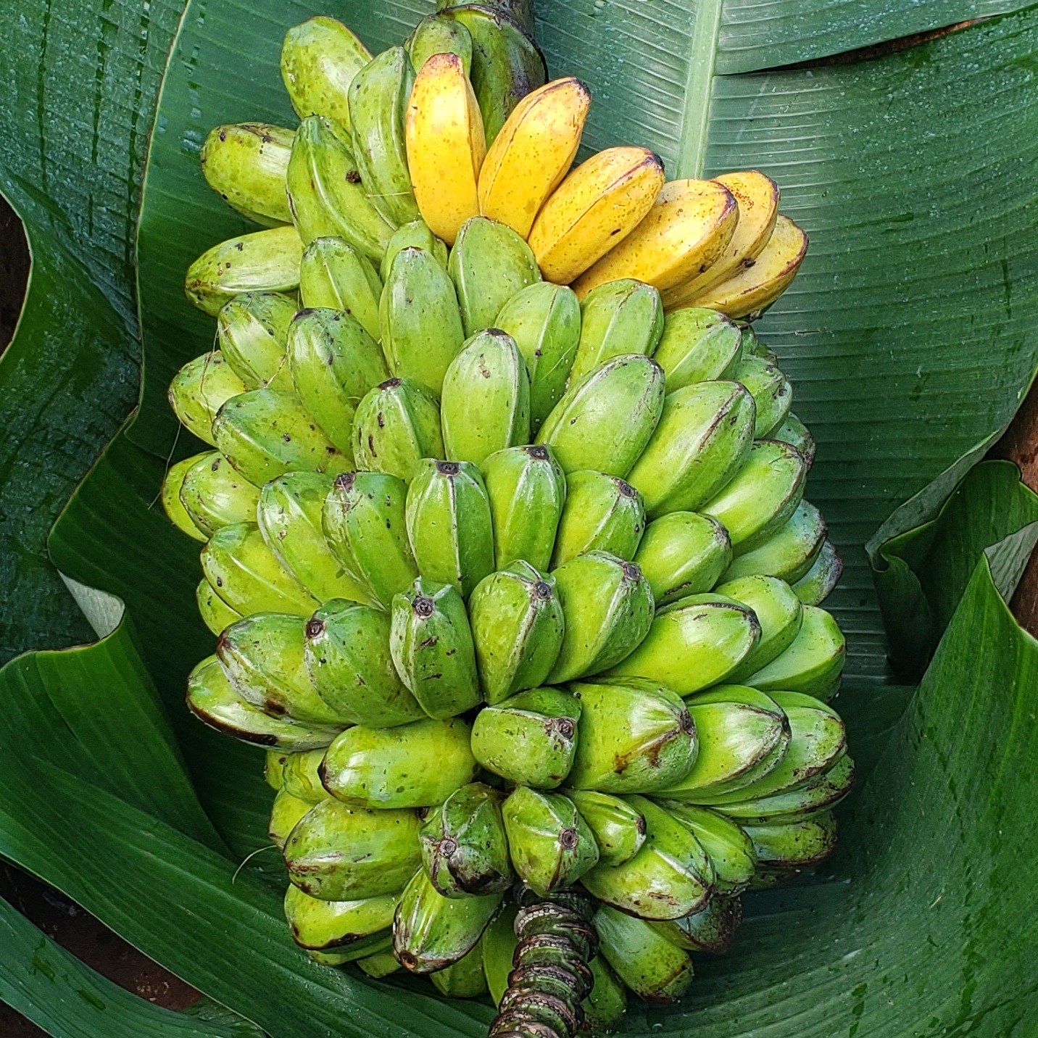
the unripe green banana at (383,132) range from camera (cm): 81.5
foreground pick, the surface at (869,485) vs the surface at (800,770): surface at (800,770)
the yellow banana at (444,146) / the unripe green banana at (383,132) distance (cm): 4.1
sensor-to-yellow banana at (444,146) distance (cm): 79.4
